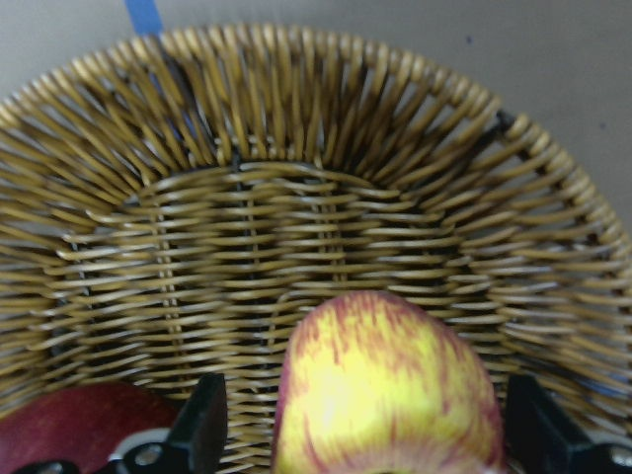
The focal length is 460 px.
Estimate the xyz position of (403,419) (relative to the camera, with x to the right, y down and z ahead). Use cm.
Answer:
(2.0, 4.6, 11.5)

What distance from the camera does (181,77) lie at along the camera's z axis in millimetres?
133

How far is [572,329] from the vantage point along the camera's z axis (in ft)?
0.533

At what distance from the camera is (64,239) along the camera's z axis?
171 millimetres

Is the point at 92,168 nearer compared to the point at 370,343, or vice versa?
the point at 370,343

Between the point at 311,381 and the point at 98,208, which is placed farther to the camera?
the point at 98,208

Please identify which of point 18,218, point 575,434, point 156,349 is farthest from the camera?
point 156,349

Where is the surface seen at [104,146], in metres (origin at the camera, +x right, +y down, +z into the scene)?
(-0.072, -0.029, 0.150)

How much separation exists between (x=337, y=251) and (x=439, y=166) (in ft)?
0.165

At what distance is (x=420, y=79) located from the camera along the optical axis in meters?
0.125

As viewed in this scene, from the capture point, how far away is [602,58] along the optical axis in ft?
0.516

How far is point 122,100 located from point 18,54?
0.058 meters

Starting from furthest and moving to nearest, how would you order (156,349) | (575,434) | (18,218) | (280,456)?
(156,349) → (18,218) → (280,456) → (575,434)

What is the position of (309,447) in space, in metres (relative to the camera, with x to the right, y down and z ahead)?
(-0.004, 0.055, 0.120)

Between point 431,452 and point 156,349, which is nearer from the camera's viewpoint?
point 431,452

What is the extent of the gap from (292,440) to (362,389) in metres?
0.025

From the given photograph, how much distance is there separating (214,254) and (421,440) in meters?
0.098

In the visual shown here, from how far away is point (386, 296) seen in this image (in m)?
0.147

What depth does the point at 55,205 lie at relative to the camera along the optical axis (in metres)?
0.161

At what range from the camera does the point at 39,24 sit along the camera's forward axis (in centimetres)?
15.9

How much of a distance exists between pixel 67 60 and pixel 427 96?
0.413ft

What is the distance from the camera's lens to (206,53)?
0.410ft

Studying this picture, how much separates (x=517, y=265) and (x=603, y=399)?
57 millimetres
